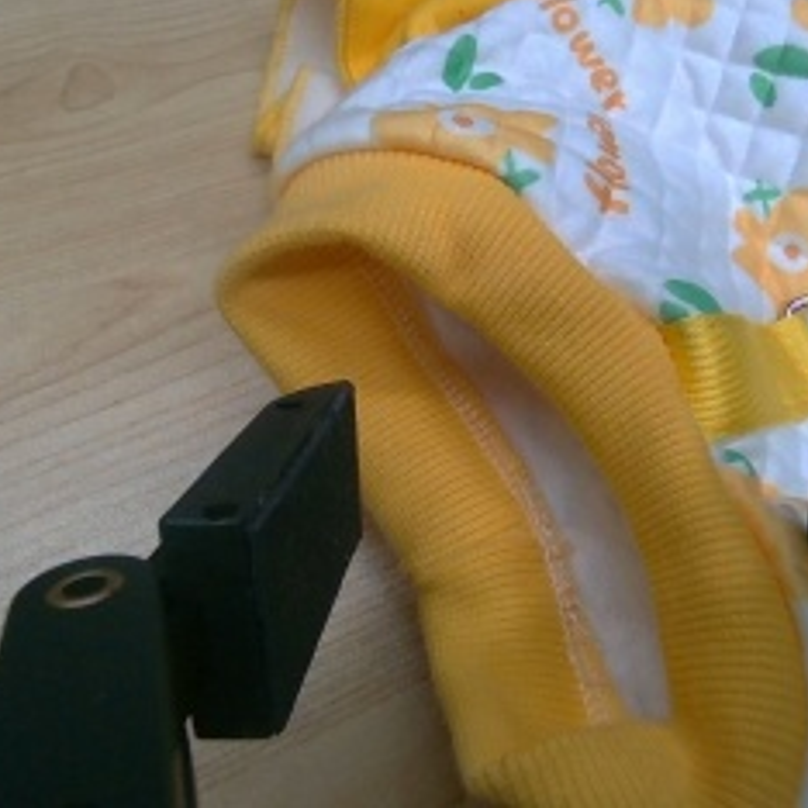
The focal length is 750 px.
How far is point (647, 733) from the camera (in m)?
0.090
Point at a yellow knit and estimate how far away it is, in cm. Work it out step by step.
Location: (395, 229)
Edge pixels: (403, 560), (689, 414)
Size in the image = √((689 - 403)² + (560 - 414)²) = 321 px
Physical size ≈ 4.8 cm
Depth = focal length · physical size / size in the image = 750 · 4.8 / 321 = 11.2 cm
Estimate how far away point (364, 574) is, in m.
0.131
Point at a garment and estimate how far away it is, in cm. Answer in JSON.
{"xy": [643, 160], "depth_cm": 14.0}
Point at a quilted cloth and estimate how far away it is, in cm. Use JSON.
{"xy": [685, 108], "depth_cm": 15.9}
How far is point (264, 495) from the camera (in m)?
0.070
